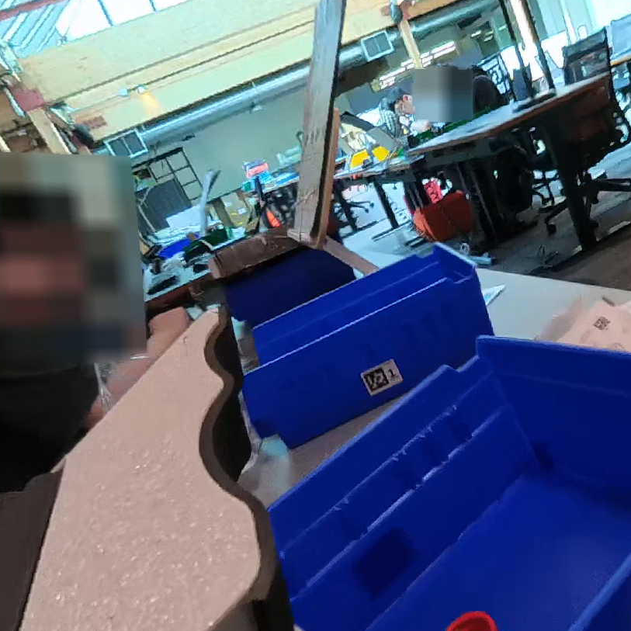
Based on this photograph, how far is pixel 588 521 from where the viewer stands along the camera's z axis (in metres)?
0.345

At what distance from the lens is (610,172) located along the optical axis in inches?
175.95

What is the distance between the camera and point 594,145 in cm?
336.4

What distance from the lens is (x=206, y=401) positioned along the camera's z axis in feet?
0.340

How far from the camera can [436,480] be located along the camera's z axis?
15.45 inches

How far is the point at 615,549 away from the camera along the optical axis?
31.7cm

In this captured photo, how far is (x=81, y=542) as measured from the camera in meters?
0.082

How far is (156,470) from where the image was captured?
9.1 centimetres

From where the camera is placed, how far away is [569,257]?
3.215m
